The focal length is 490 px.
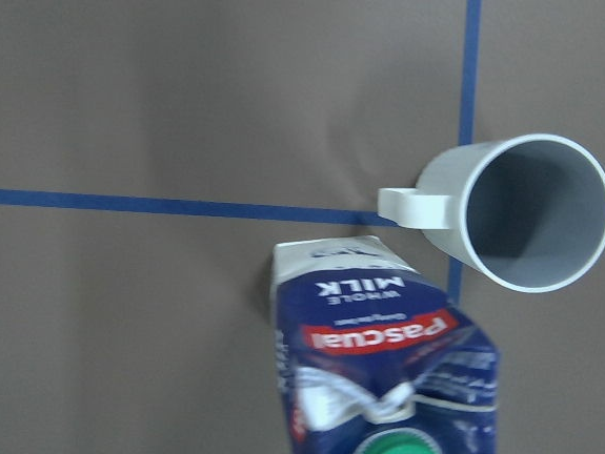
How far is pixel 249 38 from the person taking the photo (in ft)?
1.06

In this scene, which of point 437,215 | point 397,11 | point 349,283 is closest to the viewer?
point 349,283

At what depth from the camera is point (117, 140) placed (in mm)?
325

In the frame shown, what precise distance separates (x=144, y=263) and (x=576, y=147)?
27.2cm

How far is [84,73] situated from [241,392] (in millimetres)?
242

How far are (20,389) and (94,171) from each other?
6.31 inches

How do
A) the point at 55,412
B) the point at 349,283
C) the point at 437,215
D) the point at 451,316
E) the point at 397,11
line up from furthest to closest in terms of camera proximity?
the point at 55,412 > the point at 397,11 > the point at 437,215 > the point at 349,283 > the point at 451,316

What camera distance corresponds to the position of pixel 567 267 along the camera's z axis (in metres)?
0.27

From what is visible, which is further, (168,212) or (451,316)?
(168,212)

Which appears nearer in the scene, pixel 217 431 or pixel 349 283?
pixel 349 283

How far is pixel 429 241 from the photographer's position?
35.0 centimetres

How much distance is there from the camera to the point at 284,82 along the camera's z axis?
32.8cm

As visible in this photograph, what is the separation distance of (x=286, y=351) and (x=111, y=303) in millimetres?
192

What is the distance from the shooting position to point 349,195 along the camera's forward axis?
341mm

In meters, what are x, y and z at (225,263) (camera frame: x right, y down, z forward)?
(-0.053, 0.025, 0.341)

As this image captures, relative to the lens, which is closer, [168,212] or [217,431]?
[168,212]

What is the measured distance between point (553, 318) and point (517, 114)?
15.6cm

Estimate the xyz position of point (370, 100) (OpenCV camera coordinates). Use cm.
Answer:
(4.7, -8.7, 33.3)

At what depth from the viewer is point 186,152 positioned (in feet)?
1.08

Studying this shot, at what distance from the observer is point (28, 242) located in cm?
33.0

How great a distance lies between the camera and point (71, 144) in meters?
0.32

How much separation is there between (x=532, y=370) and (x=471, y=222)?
12.7cm

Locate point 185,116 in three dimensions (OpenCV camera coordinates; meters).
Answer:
(-0.077, -0.074, 0.326)
